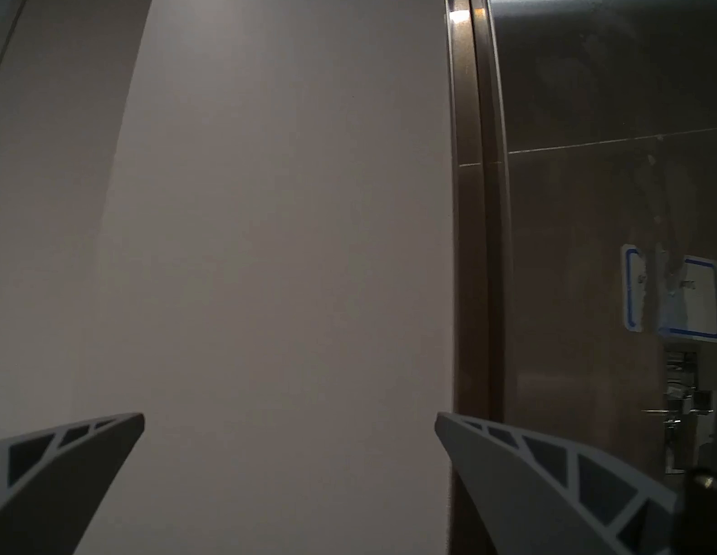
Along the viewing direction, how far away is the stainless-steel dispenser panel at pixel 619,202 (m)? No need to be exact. 0.30m
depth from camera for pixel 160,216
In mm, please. 331mm
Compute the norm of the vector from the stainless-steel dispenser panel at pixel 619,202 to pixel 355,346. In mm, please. 200mm
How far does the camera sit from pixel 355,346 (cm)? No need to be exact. 31cm
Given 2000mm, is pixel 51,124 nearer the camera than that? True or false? true
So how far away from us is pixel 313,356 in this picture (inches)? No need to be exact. 12in
